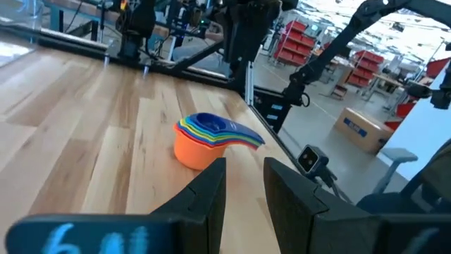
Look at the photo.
**Forward gap along the gripper's axis between gripper tips and the orange cup @ (196, 155)?**
0.211 metres

**Which direction and how far sideways to align the fingertips with the orange cup @ (196, 155)?**
Left 0.057 metres

